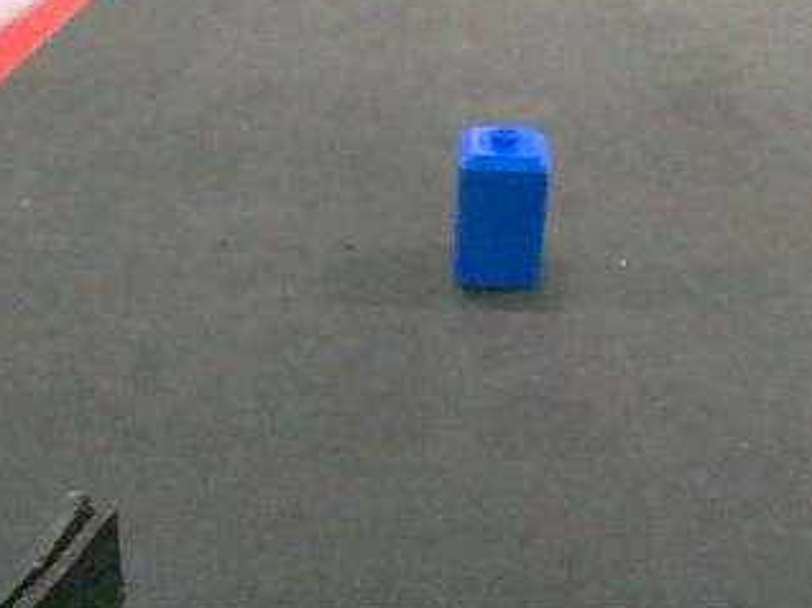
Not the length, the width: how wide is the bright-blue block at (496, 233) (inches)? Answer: Around 1.8 in, I'd say.
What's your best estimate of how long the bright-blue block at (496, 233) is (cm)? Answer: 8.3 cm end to end.
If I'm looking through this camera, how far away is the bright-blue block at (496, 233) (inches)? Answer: About 20.9 in.
